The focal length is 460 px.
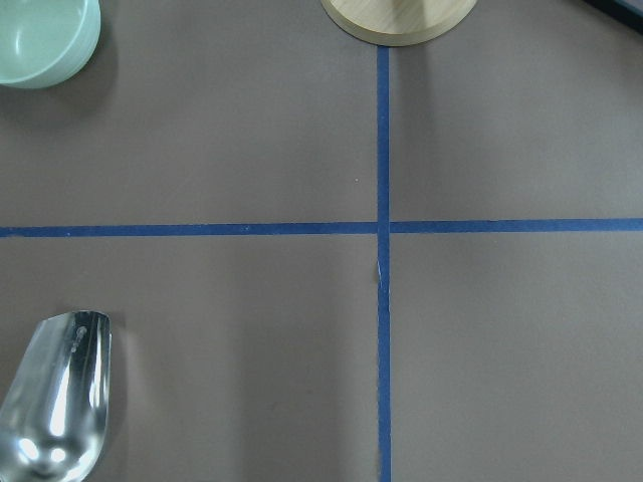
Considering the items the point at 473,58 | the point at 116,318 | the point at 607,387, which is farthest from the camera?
the point at 116,318

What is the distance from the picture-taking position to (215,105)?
418mm

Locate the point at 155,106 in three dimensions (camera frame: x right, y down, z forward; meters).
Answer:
(-0.153, -0.122, 0.426)

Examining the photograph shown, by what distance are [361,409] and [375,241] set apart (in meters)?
0.139

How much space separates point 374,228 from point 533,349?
0.160m

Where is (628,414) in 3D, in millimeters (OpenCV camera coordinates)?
(237, 135, 358)

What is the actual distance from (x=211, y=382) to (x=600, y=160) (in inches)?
14.63

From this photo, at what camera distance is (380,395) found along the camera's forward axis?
0.382 meters

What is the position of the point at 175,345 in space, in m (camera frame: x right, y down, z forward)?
(-0.130, 0.094, 0.408)

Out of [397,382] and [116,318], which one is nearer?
[397,382]

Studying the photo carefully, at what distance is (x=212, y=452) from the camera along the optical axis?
1.304 feet

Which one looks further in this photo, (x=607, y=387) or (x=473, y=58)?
(x=473, y=58)

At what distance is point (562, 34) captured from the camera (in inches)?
15.12

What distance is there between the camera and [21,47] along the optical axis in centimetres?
43.3

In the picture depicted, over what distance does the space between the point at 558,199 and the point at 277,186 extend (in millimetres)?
232

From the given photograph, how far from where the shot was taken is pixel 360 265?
392mm

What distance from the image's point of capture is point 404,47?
1.313ft

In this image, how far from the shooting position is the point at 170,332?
0.410m

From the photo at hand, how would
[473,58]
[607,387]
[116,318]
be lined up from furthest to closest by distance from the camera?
[116,318] > [473,58] > [607,387]

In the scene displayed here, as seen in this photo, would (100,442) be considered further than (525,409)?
Yes

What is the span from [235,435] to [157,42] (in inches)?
14.17

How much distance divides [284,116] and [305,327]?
185mm

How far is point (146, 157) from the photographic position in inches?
16.66
